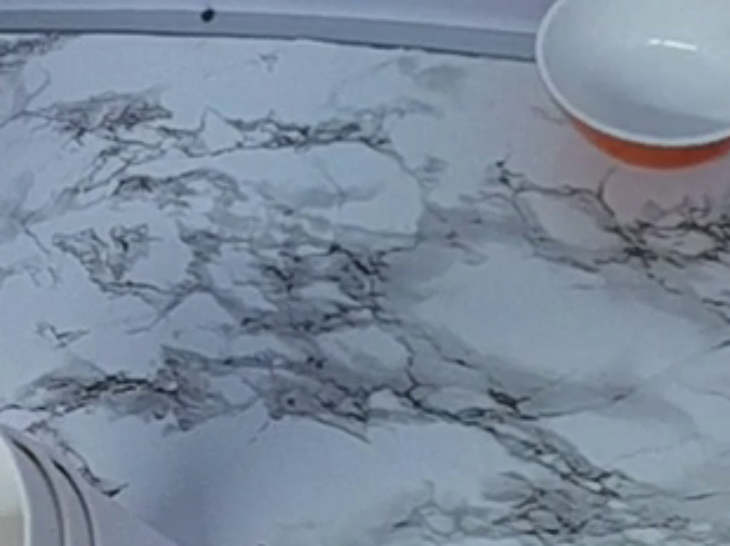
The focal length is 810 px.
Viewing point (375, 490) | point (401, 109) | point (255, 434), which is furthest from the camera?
point (401, 109)

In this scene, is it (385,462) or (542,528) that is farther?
(385,462)

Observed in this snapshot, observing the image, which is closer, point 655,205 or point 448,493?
point 448,493

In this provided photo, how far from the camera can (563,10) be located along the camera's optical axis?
0.370m

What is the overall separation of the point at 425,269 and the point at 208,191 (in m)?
0.135

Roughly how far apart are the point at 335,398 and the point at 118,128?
9.36 inches

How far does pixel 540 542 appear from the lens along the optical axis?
0.305 meters

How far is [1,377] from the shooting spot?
0.415 meters

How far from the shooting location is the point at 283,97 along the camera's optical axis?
1.512 feet

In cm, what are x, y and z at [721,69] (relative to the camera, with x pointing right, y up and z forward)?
(17.1, 10.0, 35.9)

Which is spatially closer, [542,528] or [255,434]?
[542,528]

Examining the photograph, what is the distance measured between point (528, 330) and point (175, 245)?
0.193 metres

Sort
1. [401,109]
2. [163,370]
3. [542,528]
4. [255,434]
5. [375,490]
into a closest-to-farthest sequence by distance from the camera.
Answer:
[542,528] < [375,490] < [255,434] < [163,370] < [401,109]

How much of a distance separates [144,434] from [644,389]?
230 mm

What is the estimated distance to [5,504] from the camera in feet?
0.887

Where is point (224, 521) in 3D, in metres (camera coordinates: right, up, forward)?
(-0.063, -0.108, 0.343)

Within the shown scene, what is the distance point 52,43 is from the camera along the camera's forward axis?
55.5 cm

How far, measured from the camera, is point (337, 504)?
33.4 cm

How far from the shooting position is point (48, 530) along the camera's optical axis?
0.691 ft

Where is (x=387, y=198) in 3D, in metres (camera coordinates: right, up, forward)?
(0.011, 0.037, 0.406)

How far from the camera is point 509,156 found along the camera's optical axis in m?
0.401

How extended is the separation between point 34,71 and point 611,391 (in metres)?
0.449

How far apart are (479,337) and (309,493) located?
0.331 ft
